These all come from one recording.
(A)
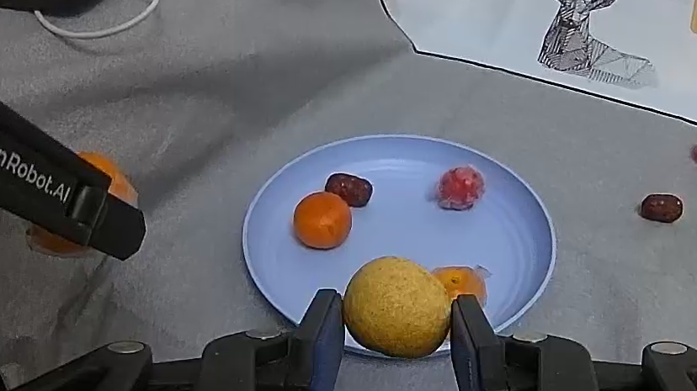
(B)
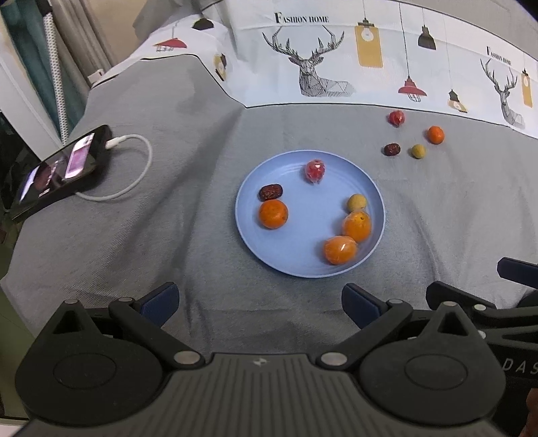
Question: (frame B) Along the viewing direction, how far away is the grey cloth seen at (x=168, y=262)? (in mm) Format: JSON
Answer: {"answer_mm": 240}

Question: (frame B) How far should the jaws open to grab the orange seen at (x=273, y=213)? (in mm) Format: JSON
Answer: {"answer_mm": 38}

